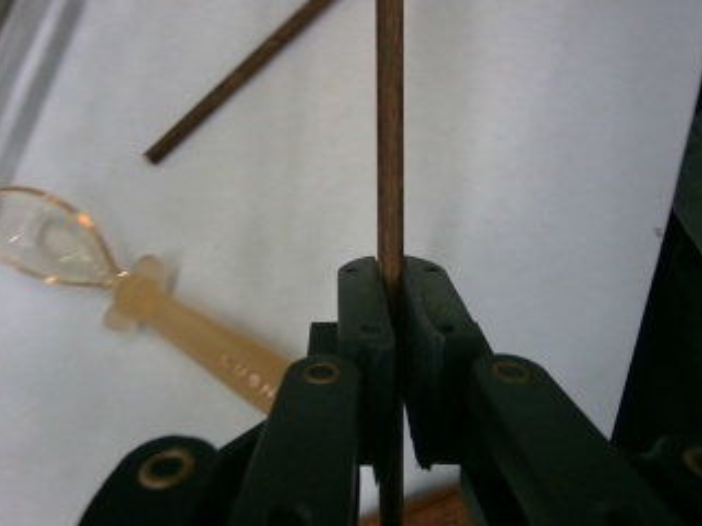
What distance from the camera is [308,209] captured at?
6.50 inches

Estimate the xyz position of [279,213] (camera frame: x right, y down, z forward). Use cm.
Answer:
(-2.5, -1.7, 16.5)

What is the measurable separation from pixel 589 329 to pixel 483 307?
36 millimetres

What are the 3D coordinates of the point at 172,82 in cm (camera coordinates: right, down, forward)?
(-6.5, -6.6, 17.2)

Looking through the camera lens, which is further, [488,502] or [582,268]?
[582,268]

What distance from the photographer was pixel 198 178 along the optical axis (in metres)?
0.167

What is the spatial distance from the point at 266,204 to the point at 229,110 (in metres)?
0.038

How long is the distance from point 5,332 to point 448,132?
0.552 feet

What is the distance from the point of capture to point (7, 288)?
16.4 centimetres

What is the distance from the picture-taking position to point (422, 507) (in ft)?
0.474

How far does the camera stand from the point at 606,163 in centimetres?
16.5

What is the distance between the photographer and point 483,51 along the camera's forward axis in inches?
6.74

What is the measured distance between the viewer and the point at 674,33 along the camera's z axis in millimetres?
171

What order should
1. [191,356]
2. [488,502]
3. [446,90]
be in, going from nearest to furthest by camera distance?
[488,502] < [191,356] < [446,90]

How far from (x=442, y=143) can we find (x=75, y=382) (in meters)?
0.150

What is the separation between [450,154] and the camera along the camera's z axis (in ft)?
0.547

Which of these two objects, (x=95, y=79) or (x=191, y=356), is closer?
(x=191, y=356)

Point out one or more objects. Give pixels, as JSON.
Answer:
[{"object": "clear plastic spoon", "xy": [104, 286]}]
